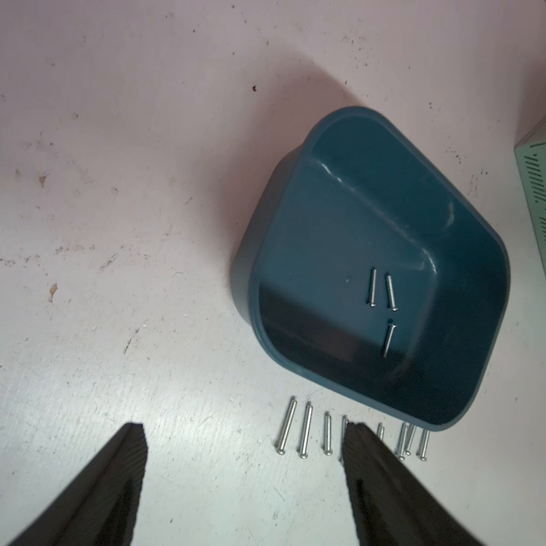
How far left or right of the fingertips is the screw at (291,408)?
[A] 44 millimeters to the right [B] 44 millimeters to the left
[A]

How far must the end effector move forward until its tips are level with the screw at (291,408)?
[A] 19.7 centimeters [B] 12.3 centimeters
[B]

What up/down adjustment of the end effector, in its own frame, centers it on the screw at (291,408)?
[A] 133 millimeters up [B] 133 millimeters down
[B]

